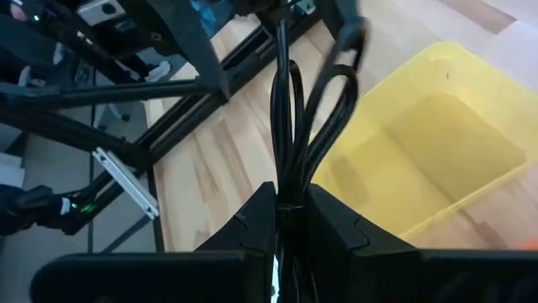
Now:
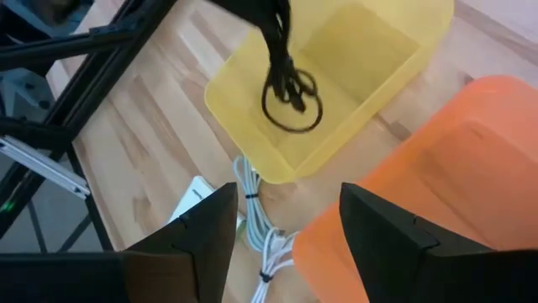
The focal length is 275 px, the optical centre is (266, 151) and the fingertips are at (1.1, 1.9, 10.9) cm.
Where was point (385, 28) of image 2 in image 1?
[480, 126]
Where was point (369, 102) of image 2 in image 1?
[461, 202]
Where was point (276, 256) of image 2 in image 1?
out of view
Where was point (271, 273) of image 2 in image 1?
out of view
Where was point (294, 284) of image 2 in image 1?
out of view
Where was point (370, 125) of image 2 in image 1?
[454, 219]
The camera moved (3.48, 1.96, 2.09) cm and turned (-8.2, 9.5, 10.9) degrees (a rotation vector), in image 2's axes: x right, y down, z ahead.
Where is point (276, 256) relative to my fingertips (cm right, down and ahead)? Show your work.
Same point in image 1: out of view, so can't triangulate
Estimated depth ≈ 27.6 cm
Right of the camera = (x − centre x) × depth ÷ focal length = (276 − 266) × 27.6 ÷ 275 = 1.0 cm
Down from the camera = (y − centre y) × depth ÷ focal length = (256 − 151) × 27.6 ÷ 275 = 10.5 cm
From the fingertips = (right, down, depth) − fingertips = (1.0, 10.5, 27.6) − (1.1, 1.9, 10.9) = (-0.1, 8.6, 16.7) cm
Is that point where the fingertips would close? no
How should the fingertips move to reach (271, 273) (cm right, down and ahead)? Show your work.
Same point in image 1: out of view, so can't triangulate
Estimated depth ≈ 27.5 cm
Right of the camera = (x − centre x) × depth ÷ focal length = (271 − 266) × 27.5 ÷ 275 = 0.5 cm
Down from the camera = (y − centre y) × depth ÷ focal length = (273 − 151) × 27.5 ÷ 275 = 12.2 cm
From the fingertips = (right, down, depth) − fingertips = (0.5, 12.2, 27.5) − (1.1, 1.9, 10.9) = (-0.6, 10.3, 16.6) cm
Is that point where the fingertips would close? no
